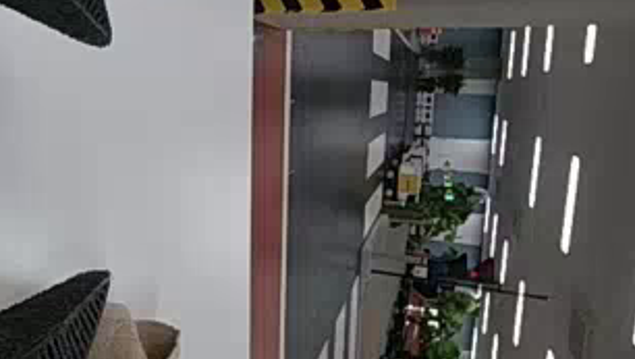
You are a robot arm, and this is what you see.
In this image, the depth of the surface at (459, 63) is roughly 13.45 m.
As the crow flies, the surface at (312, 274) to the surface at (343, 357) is 2.27 m.
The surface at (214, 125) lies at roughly 0.48 m from the camera.
